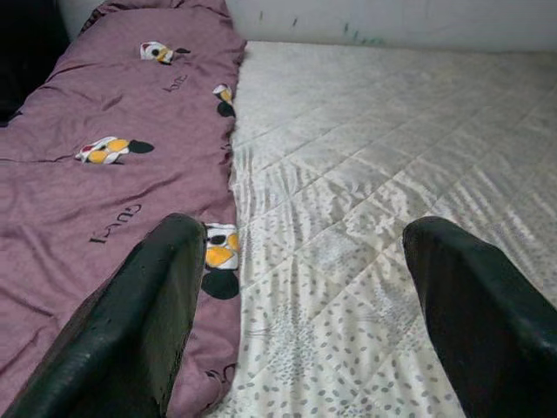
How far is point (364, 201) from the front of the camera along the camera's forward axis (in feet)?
2.092

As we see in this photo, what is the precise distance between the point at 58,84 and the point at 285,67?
617 millimetres

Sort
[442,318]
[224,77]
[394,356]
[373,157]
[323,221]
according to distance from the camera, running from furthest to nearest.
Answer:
1. [224,77]
2. [373,157]
3. [323,221]
4. [394,356]
5. [442,318]

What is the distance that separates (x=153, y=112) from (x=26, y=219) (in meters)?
0.362

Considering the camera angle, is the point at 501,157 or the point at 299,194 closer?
the point at 299,194

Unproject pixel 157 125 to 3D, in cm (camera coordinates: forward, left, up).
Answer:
(75.2, 25.7, 16.9)

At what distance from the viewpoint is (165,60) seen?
100.3 centimetres

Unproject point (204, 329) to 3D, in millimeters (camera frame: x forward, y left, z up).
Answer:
(410, 85, -144)

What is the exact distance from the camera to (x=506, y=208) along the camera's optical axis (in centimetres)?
64.4

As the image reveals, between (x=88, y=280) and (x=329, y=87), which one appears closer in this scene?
(x=88, y=280)

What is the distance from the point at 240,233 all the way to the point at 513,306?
514 mm

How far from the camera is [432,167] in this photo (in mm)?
730

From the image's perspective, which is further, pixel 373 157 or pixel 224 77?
pixel 224 77

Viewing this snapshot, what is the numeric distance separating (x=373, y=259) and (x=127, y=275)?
50.7cm

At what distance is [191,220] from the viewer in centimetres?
9.2

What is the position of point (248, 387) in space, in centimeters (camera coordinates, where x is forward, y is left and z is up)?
(38.9, 3.3, -20.1)

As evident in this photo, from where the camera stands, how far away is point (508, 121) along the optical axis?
0.914 meters

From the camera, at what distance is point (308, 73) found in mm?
1068

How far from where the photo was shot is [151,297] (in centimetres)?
6.4

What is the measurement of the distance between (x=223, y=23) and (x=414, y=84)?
24.80 inches

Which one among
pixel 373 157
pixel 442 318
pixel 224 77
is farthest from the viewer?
pixel 224 77

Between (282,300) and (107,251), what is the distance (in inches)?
10.00

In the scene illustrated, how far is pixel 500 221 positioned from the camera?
0.616 meters
